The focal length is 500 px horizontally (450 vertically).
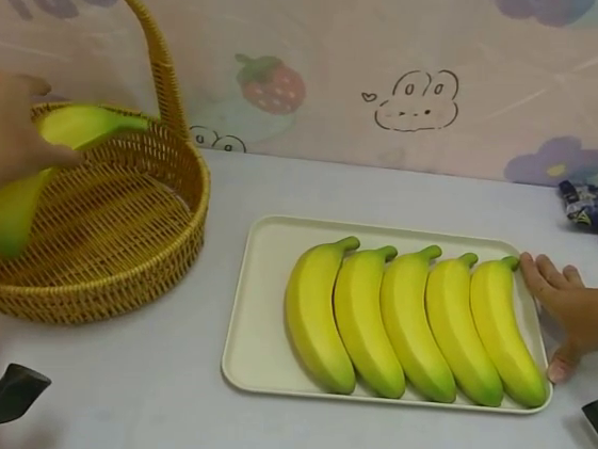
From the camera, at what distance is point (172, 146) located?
0.54m

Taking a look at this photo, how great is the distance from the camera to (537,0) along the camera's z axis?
44.2cm

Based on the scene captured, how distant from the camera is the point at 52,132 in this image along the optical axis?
0.43m

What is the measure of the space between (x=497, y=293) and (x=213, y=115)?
37.5 centimetres

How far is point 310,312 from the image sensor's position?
0.44 meters

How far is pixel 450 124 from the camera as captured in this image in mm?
565

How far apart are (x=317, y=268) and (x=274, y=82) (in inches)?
8.74

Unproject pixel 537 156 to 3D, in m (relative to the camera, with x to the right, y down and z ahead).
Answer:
(0.286, -0.091, 0.588)

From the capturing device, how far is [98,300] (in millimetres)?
422

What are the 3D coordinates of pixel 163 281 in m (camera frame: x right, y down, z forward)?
(-0.123, 0.059, 0.463)

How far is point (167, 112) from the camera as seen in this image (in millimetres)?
515

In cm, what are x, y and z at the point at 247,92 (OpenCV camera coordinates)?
(-5.2, -15.2, 55.4)

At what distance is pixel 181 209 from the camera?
21.81 inches

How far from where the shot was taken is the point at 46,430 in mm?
394

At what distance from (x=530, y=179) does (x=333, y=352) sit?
0.38m
